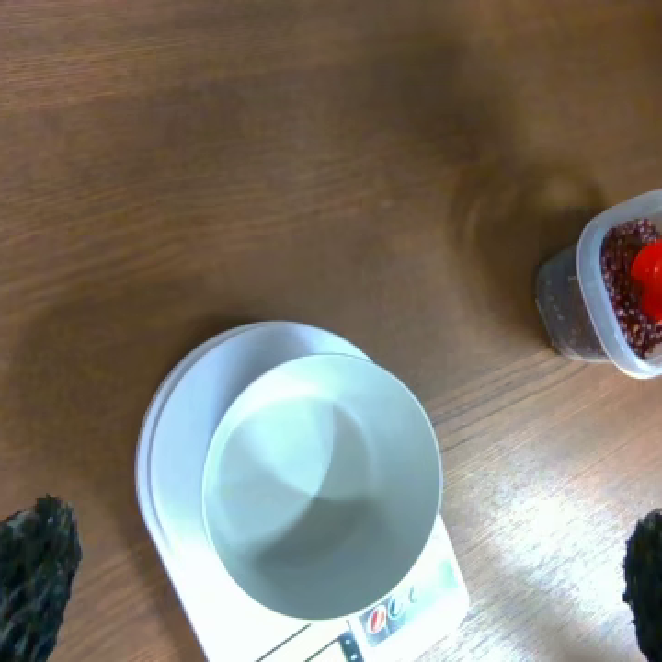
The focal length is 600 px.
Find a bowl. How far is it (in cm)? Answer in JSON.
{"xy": [322, 477], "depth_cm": 31.9}
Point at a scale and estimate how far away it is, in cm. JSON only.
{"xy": [245, 633], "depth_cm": 30.6}
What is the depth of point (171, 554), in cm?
29.4
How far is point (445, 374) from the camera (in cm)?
41.3
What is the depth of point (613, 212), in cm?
41.0
